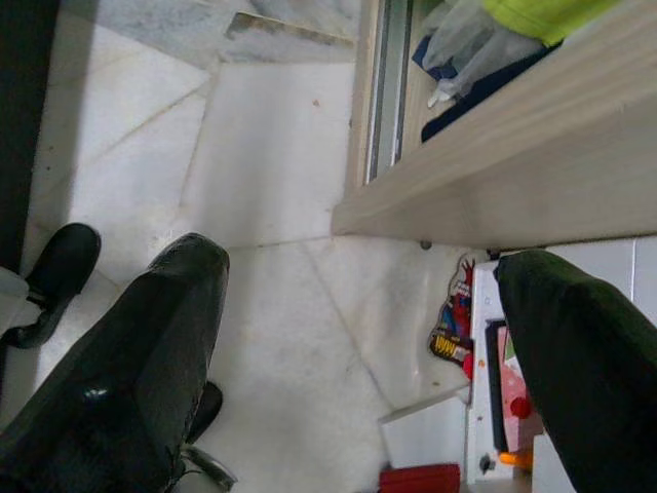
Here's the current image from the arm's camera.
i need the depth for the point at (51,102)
62.7cm
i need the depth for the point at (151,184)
64.4cm
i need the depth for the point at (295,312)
67.7cm
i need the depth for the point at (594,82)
16.8cm
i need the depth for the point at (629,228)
39.3cm
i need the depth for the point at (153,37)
66.2cm
